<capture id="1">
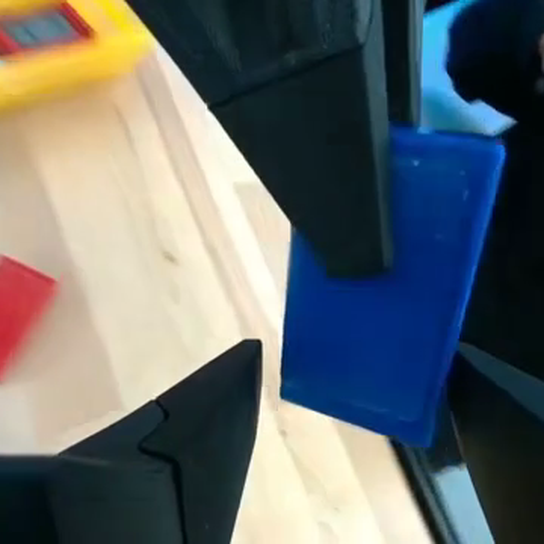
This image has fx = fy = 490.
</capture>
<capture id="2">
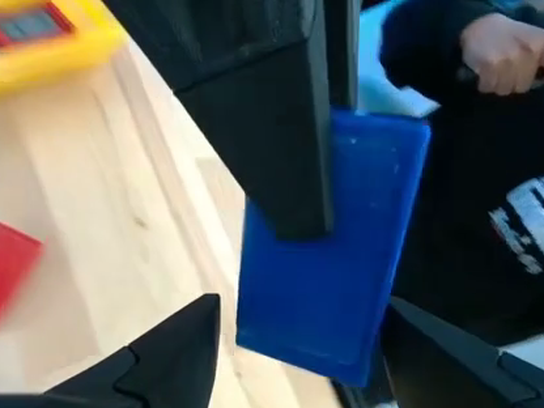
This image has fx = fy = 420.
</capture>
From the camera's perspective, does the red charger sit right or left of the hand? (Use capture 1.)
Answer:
left
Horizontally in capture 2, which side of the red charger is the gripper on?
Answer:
right
